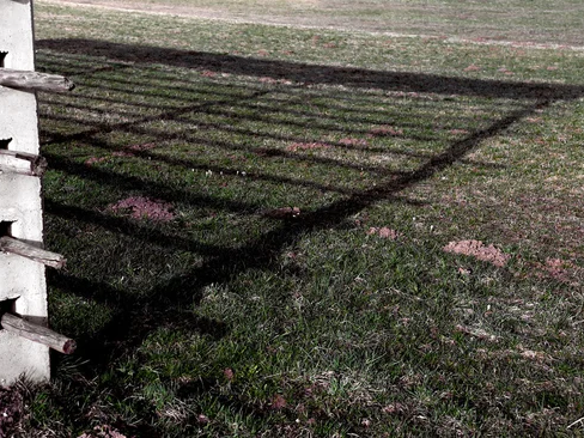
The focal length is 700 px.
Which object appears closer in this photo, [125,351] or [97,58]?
[125,351]

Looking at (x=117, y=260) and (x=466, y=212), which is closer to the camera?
(x=117, y=260)

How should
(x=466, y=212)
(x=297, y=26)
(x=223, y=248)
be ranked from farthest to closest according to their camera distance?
(x=297, y=26) → (x=466, y=212) → (x=223, y=248)

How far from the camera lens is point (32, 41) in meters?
3.07

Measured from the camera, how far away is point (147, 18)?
30.7 metres

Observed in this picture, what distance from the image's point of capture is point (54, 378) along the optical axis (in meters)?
3.52

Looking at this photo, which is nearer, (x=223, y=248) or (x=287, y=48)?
(x=223, y=248)

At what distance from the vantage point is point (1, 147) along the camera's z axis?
308 cm

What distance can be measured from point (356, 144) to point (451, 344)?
581 cm

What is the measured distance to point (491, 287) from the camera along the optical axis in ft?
17.7

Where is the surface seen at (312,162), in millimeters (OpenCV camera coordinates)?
(264, -719, 8886)

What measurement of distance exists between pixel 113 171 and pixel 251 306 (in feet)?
12.2

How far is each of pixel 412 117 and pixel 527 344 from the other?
8115 mm

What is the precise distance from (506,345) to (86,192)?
4.36 metres

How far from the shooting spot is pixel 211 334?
14.1 ft

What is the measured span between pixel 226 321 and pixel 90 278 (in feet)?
3.71

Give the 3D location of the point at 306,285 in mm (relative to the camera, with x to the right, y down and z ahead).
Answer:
(109, 487, 5150)

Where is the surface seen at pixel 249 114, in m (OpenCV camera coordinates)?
(-0.71, -1.74, 11.64)

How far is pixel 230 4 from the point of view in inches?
1695

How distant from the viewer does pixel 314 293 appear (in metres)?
5.03

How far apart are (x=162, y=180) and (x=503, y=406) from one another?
189 inches

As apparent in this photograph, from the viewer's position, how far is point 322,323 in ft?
15.0

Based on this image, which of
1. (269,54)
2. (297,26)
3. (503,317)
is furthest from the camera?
(297,26)
